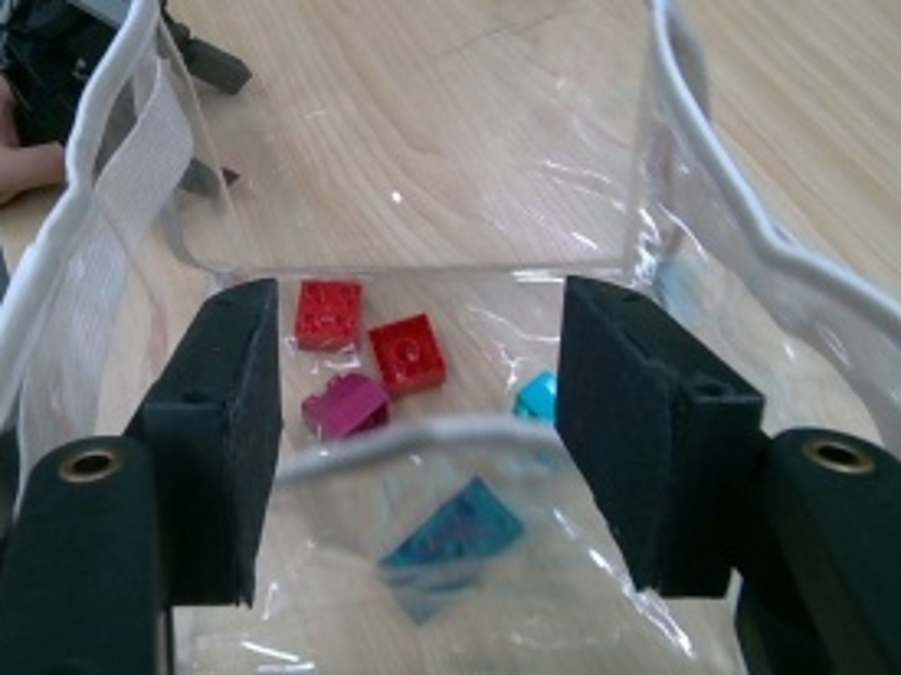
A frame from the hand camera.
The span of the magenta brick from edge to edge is 0.041 meters.
